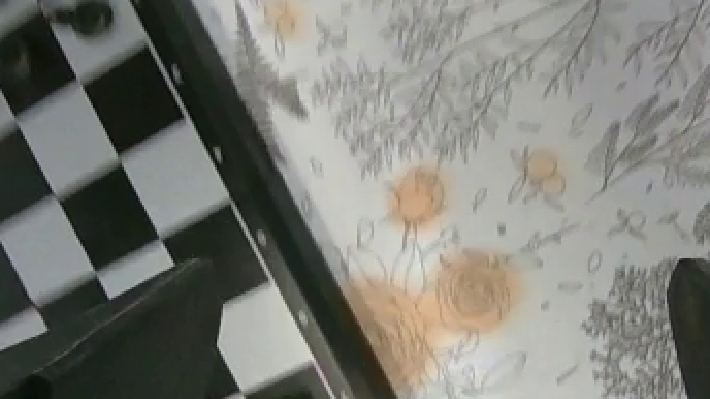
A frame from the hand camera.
Determine the left-right offset of the small chequered black-bordered board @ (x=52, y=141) from the fingertips.
(1) left: 144 millimeters (2) right: 144 millimeters
=> (1)
Looking down the gripper's axis, how far ahead of the tips is the small chequered black-bordered board?
(1) 122 millimeters (2) 403 millimeters (3) 732 millimeters (4) 221 millimeters
=> (1)
